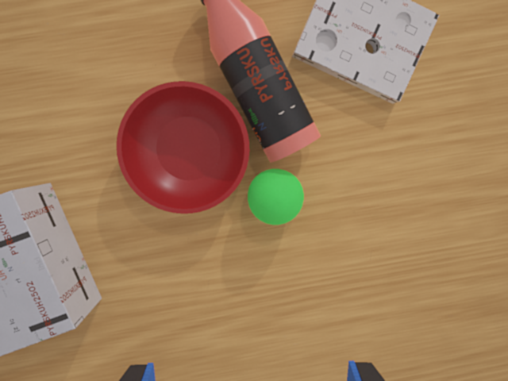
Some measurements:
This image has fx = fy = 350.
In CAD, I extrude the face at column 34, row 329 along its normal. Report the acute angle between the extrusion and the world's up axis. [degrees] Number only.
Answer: 0
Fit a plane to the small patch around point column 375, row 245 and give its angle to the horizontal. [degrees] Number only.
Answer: 0
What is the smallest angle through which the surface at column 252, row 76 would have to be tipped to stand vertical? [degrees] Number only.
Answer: 73
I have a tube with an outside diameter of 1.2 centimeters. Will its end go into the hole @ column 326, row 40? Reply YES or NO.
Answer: YES
